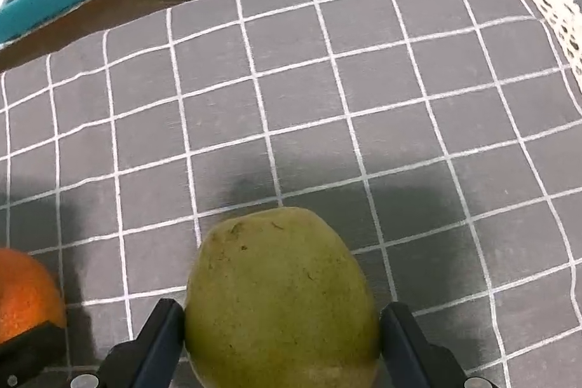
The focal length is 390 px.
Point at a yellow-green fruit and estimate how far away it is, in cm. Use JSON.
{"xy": [282, 320], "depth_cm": 9.6}
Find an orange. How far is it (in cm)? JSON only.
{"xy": [3, 291], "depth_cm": 13.7}
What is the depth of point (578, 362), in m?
0.125
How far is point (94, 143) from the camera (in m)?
0.197
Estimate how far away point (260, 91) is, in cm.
19.0
